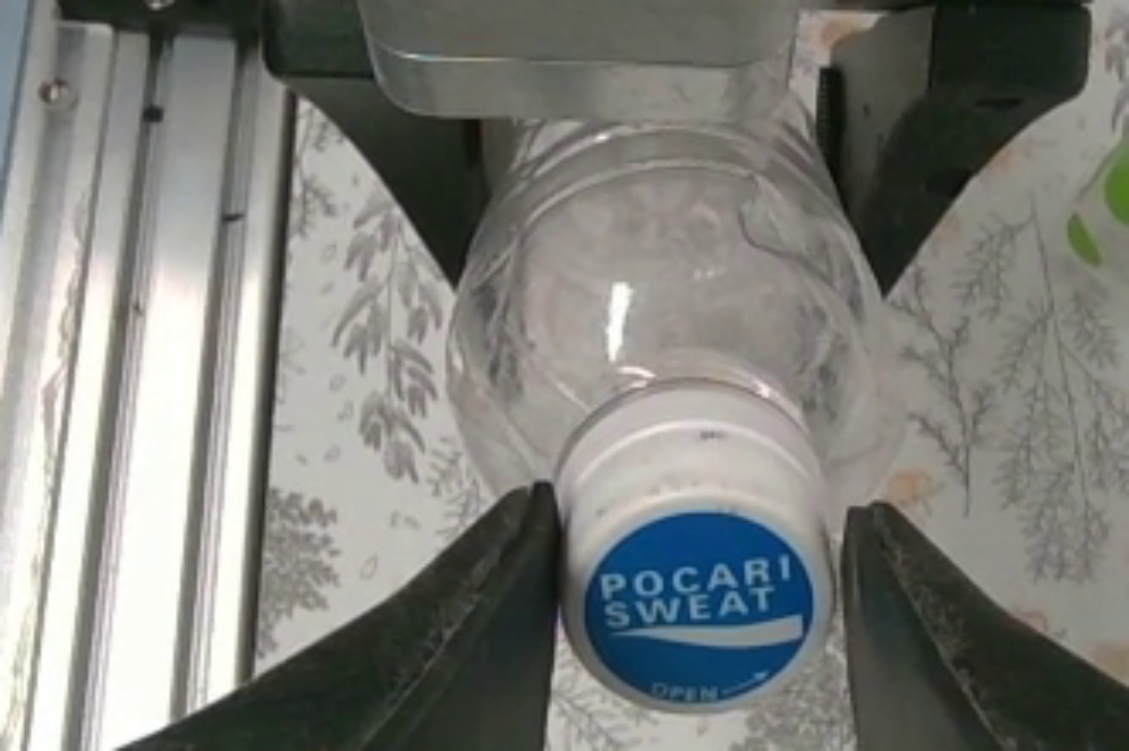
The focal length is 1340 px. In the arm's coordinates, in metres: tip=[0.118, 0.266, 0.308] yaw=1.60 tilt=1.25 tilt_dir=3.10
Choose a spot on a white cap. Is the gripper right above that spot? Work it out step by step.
White cap: at (688, 480)
Spot straight below the gripper: (698, 526)
Error right in the picture ≈ -0.004 m
Error up in the picture ≈ 0.001 m
Picture right, in the arm's axes = (cos(yaw), sin(yaw)) = (cos(1.60), sin(1.60)) = (-0.029, 1.000)
Picture up, in the arm's axes = (-sin(yaw), cos(yaw)) = (-1.000, -0.029)
Move = error right * picture right + error up * picture up = -0.004 * (-0.029, 1.000) + 0.001 * (-1.000, -0.029) = (-0.001, -0.004) m
New position = tip + move = (0.118, 0.266) + (-0.001, -0.004) = (0.117, 0.262) m
Distance to move = sqrt((-0.001)^2 + (-0.004)^2) = 0.004 m
Lined up (within 0.02 m)? 0.004 < 0.02, so yes
